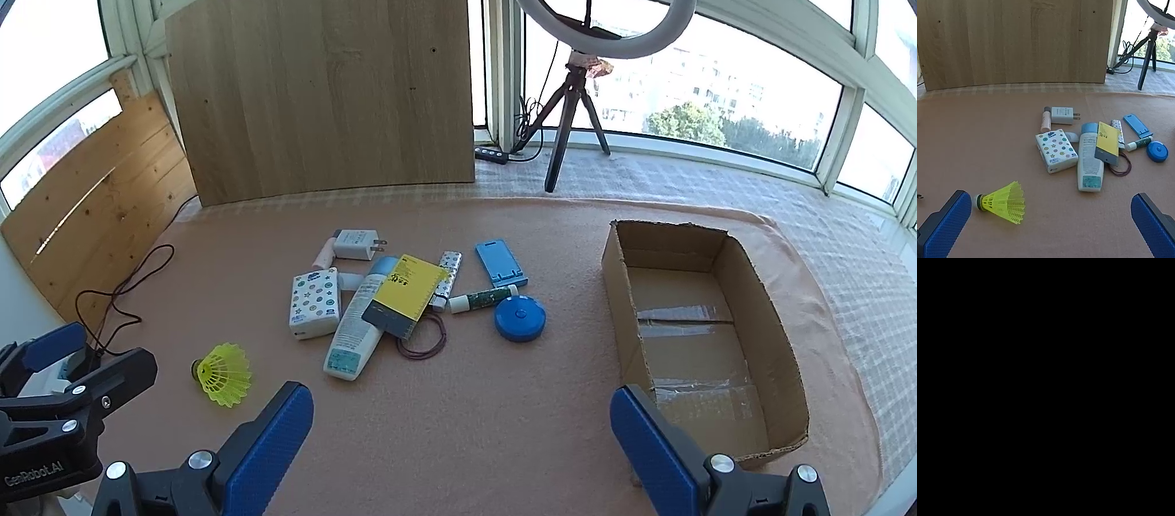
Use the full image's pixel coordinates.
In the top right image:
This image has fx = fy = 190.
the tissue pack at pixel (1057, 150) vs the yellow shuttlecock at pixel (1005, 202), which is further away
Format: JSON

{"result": "tissue pack"}

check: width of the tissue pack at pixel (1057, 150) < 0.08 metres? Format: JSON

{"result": true}

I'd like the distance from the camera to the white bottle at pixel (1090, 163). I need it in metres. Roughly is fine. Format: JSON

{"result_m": 0.32}

